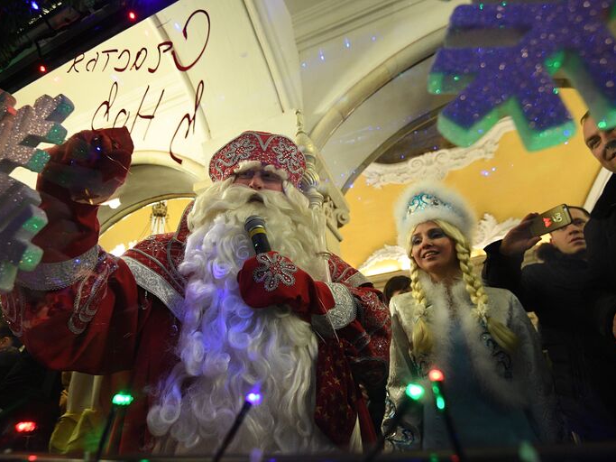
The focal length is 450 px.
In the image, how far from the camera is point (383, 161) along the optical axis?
1551 millimetres

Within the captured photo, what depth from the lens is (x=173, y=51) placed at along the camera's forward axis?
157 centimetres

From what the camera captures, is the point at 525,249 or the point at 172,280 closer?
the point at 525,249

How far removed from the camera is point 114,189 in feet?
3.01

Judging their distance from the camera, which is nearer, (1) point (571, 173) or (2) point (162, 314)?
(1) point (571, 173)

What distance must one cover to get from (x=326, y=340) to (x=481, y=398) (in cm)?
37

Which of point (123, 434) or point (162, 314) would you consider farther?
point (162, 314)

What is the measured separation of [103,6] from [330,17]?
35.8 inches

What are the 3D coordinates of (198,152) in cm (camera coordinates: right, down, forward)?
(-56, -40, 232)

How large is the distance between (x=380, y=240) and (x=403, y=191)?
36cm

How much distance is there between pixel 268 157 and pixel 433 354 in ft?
2.60

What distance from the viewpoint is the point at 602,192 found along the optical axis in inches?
33.7

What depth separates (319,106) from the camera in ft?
6.15

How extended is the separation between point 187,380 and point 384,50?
1.27 metres

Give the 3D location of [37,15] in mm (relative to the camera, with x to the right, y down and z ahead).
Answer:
(-624, -496, 1053)

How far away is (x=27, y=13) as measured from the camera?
1034 mm

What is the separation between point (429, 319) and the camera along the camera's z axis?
907mm

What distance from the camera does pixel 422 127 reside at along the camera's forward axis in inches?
43.8

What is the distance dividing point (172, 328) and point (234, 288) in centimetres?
18

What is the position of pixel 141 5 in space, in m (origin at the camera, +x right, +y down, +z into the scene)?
(-0.40, -0.54, 1.10)

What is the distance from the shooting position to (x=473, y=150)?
0.98 m
